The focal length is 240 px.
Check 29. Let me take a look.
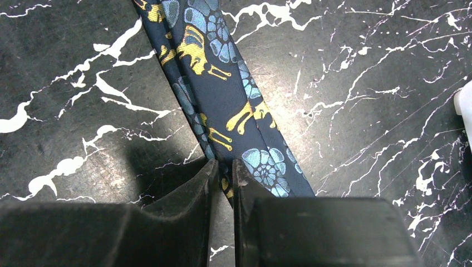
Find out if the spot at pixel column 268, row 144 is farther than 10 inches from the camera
No.
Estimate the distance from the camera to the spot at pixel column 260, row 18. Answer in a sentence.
Looking through the camera, the spot at pixel column 260, row 18 is about 6.2 inches away.
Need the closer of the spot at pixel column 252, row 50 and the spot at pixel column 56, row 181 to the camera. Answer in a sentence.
From the camera's viewpoint, the closer of the spot at pixel column 252, row 50 and the spot at pixel column 56, row 181 is the spot at pixel column 56, row 181.
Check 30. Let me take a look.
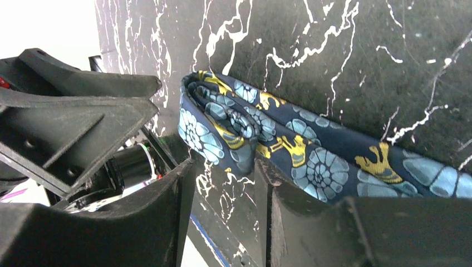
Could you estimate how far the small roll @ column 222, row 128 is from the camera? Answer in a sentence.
The small roll @ column 222, row 128 appears at a camera distance of 6.6 inches.
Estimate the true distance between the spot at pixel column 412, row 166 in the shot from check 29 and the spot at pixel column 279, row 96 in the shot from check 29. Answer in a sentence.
The spot at pixel column 412, row 166 in the shot from check 29 and the spot at pixel column 279, row 96 in the shot from check 29 sit about 5.7 inches from each other.
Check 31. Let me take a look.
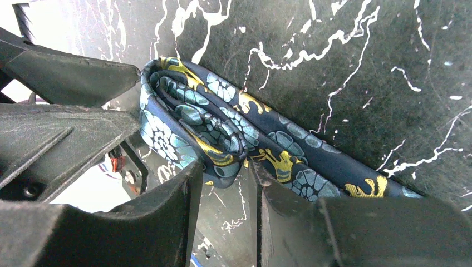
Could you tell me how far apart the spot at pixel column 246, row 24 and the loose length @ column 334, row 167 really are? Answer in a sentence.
A straight line from the spot at pixel column 246, row 24 to the loose length @ column 334, row 167 would be 3.5 inches long.
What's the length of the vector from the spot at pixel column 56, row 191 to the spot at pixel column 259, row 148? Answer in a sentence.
The estimated distance from the spot at pixel column 259, row 148 to the spot at pixel column 56, row 191 is 4.8 inches.
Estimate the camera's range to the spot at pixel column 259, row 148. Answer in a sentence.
In camera coordinates, the spot at pixel column 259, row 148 has a depth of 5.6 inches.
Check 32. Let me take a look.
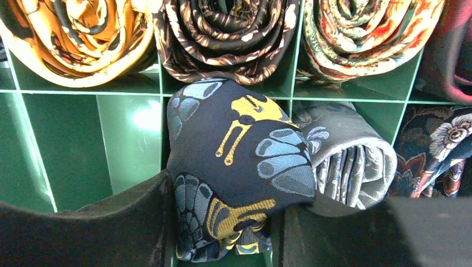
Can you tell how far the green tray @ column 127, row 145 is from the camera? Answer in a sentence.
The z-distance from the camera to the green tray @ column 127, row 145 is 7.1 inches.
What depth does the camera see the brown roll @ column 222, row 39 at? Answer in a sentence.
Looking through the camera, the brown roll @ column 222, row 39 is about 4.2 inches away.
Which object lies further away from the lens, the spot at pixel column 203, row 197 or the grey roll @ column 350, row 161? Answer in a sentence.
Between the grey roll @ column 350, row 161 and the spot at pixel column 203, row 197, the one that lies farther from the camera is the grey roll @ column 350, row 161.
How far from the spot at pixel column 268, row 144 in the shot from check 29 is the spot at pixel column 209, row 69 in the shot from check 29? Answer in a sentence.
The real-world distance between the spot at pixel column 209, row 69 in the shot from check 29 and the spot at pixel column 268, row 144 in the shot from check 29 is approximately 2.3 inches.
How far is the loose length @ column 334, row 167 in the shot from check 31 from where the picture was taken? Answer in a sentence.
Relative to the camera, the loose length @ column 334, row 167 in the shot from check 31 sits at a depth of 4.7 inches.
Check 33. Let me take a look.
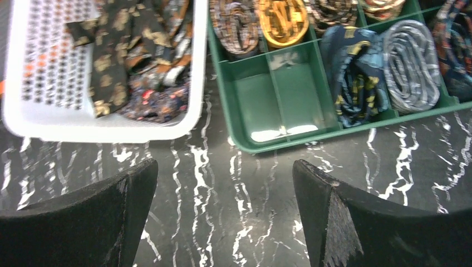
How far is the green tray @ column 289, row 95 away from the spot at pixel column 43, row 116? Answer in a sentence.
A string stretched from the green tray @ column 289, row 95 to the spot at pixel column 43, row 116 would measure 13.7 inches.
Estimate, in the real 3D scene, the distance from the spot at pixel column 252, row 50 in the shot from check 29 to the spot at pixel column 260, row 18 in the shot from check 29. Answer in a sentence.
The actual distance between the spot at pixel column 252, row 50 in the shot from check 29 and the spot at pixel column 260, row 18 in the shot from check 29 is close to 0.9 inches.
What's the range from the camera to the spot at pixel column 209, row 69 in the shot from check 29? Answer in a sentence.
Measured from the camera, the spot at pixel column 209, row 69 in the shot from check 29 is 5.6 inches away.
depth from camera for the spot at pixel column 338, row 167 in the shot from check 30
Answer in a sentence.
The estimated depth of the spot at pixel column 338, row 167 in the shot from check 30 from the camera is 5.3 inches.
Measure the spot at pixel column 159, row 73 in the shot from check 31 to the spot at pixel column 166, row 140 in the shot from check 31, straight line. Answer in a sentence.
Between the spot at pixel column 159, row 73 in the shot from check 31 and the spot at pixel column 166, row 140 in the shot from check 31, the distance is 1.9 inches.
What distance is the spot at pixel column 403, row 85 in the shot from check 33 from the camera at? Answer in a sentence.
The spot at pixel column 403, row 85 in the shot from check 33 is at a depth of 11.4 inches.
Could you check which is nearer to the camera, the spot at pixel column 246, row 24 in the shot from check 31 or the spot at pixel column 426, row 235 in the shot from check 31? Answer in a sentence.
Comparing how far the spot at pixel column 246, row 24 in the shot from check 31 and the spot at pixel column 426, row 235 in the shot from check 31 are from the camera, the nearer is the spot at pixel column 426, row 235 in the shot from check 31.
